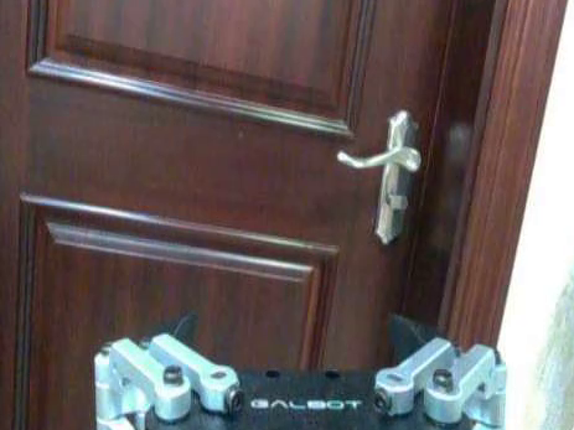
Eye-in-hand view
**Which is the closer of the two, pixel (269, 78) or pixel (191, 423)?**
pixel (191, 423)

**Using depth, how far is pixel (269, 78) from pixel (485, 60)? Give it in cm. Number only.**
29.0

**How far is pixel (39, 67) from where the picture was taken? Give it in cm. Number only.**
54.2

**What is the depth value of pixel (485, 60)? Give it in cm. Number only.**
53.3

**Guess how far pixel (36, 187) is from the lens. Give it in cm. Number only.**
57.0

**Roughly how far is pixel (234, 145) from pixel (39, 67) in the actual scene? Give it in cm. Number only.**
28.1

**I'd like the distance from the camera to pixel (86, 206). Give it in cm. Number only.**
58.5

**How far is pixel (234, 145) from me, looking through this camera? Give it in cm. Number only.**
59.9

